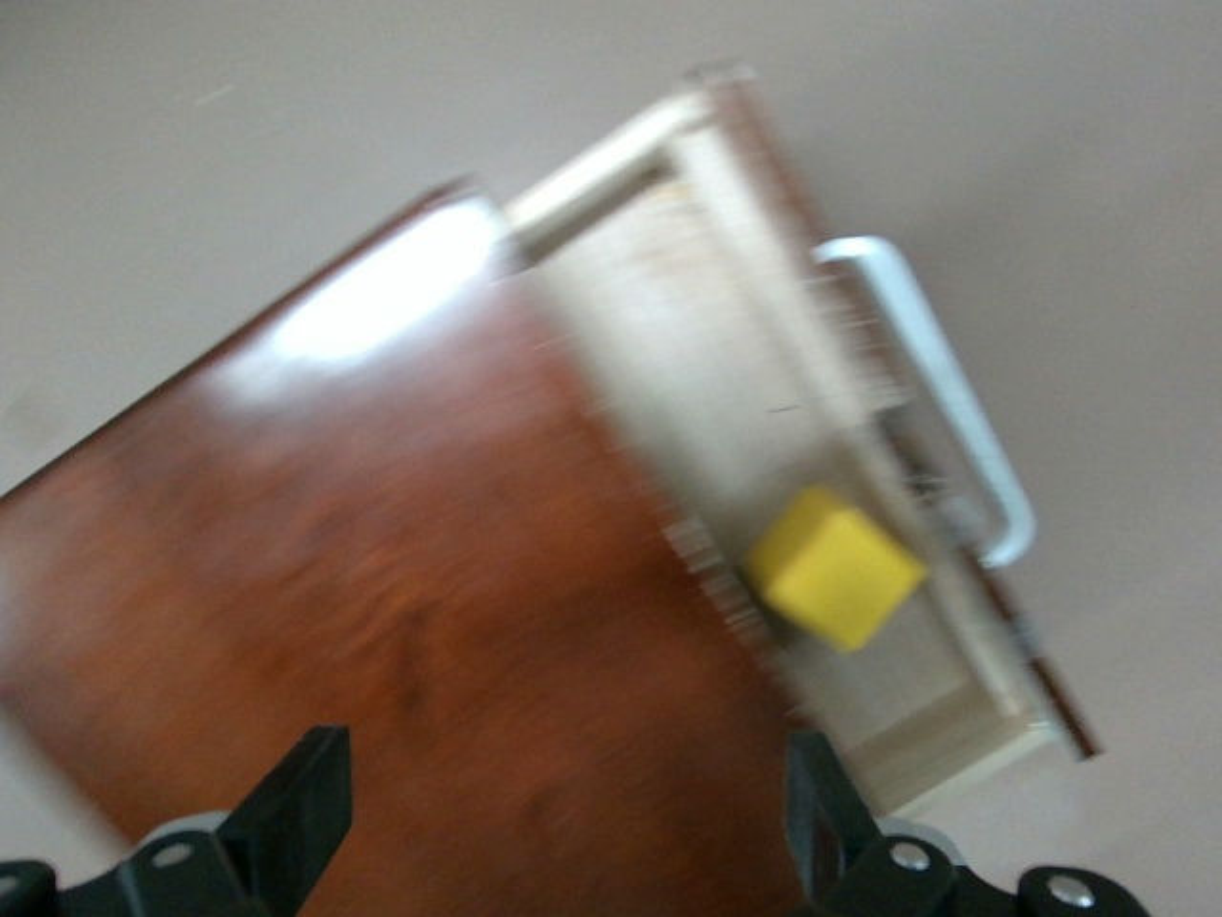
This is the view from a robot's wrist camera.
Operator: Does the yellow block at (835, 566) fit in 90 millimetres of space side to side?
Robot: Yes
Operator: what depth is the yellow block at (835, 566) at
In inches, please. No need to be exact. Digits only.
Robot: 12
